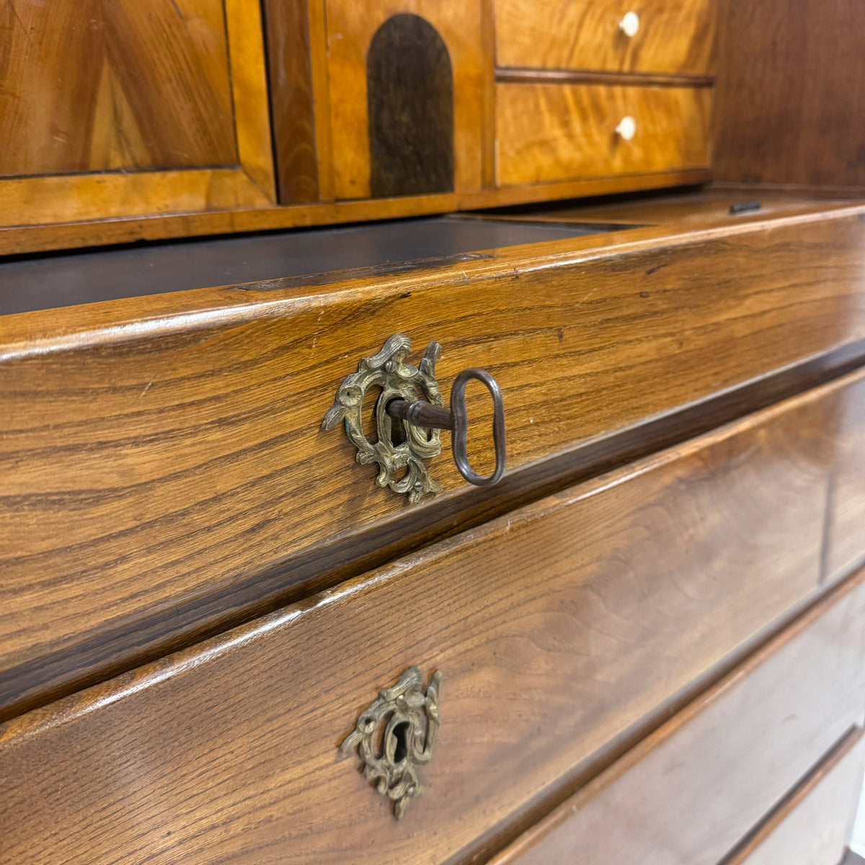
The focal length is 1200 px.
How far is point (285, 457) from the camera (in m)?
0.721
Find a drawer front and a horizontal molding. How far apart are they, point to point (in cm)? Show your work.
Drawer front: pixel (592, 134), depth ≈ 120.4 cm
Horizontal molding: pixel (597, 78), depth ≈ 118.8 cm
Difference across the image ≈ 5.2 cm
Depth difference = 120.4 - 118.8 = 1.6 cm
Total distance = sqrt(difference across the image^2 + depth difference^2) = sqrt(5.2^2 + 1.6^2) = 5.4 cm
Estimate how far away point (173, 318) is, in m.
0.677
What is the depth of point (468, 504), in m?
0.842
